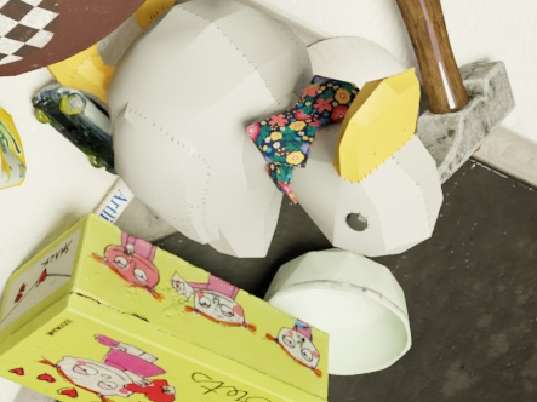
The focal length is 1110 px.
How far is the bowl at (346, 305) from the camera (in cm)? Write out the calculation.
Opposite edges: (300, 255), (393, 364)
Real size: about 11.0 cm
Size in pixels = sqrt((393 - 300)^2 + (364 - 255)^2) = 143 px
Depth = focal length * real size / size in pixels = 1110 * 11.0 / 143 = 85.4 cm
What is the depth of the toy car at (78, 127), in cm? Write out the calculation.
Opposite edges: (32, 96), (115, 165)
Real size: about 7.5 cm
Size in pixels = sqrt((115 - 32)^2 + (165 - 96)^2) = 108 px
Depth = focal length * real size / size in pixels = 1110 * 7.5 / 108 = 77.1 cm
